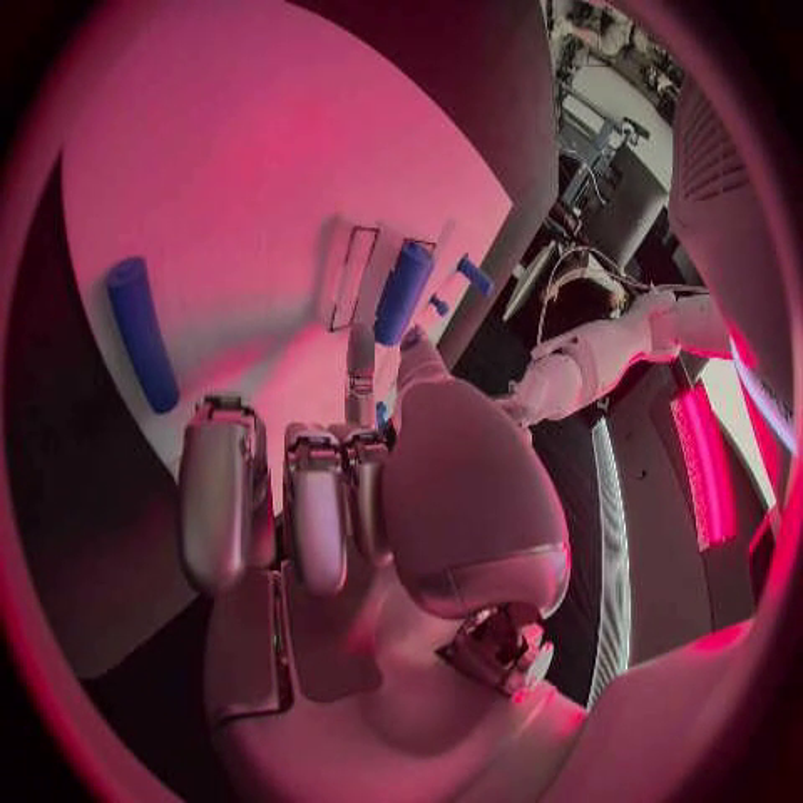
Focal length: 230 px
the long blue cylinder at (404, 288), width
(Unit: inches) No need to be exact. Maybe 1 inch.
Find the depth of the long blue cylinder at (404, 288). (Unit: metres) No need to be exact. Close to 0.14 metres.
